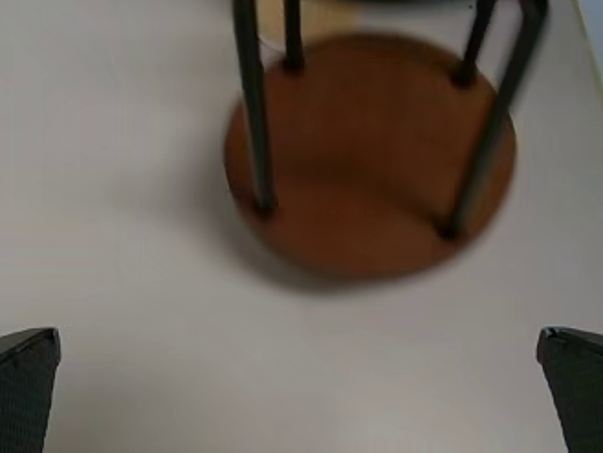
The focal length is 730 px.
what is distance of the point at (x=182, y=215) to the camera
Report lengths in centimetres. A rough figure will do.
31 centimetres.
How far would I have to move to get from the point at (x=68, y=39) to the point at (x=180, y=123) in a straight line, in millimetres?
88 millimetres.
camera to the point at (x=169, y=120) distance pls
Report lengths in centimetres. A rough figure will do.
34 centimetres.
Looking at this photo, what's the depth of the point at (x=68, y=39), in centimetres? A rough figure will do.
37 centimetres.
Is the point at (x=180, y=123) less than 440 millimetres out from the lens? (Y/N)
Y.
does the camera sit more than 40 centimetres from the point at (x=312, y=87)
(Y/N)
N.
